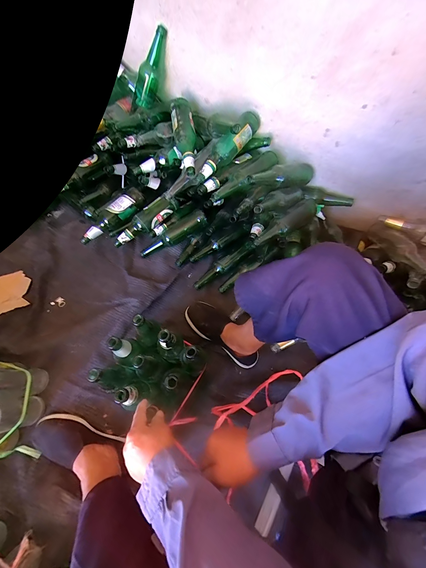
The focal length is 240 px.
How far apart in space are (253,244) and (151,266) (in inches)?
14.52

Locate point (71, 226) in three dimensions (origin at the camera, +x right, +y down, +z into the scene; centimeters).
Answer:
(-53.1, -21.7, 91.0)

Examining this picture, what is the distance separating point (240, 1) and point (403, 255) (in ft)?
2.54

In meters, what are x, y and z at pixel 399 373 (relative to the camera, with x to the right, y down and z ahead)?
(0.218, 0.105, 0.283)

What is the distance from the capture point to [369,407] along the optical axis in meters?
0.31

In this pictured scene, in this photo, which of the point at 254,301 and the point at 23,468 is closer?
the point at 254,301

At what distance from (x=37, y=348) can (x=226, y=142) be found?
2.749ft

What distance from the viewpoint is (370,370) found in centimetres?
31.6

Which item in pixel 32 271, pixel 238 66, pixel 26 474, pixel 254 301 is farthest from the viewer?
pixel 32 271

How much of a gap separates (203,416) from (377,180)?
2.777 ft

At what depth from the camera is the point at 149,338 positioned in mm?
617

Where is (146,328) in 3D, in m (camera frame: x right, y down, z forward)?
(-0.155, 0.104, 0.566)

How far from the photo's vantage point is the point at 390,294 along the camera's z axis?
334 millimetres

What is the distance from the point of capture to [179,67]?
74.6 cm

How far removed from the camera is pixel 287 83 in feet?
2.15

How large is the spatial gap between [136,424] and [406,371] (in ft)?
1.31

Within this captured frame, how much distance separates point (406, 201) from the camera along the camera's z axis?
0.73m

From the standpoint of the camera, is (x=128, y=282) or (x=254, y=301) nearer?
(x=254, y=301)

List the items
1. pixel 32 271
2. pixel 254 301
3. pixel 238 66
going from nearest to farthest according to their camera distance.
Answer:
pixel 254 301
pixel 238 66
pixel 32 271

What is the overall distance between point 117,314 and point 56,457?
14.74 inches

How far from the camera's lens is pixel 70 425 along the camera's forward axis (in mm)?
610

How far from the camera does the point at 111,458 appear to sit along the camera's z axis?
1.852ft
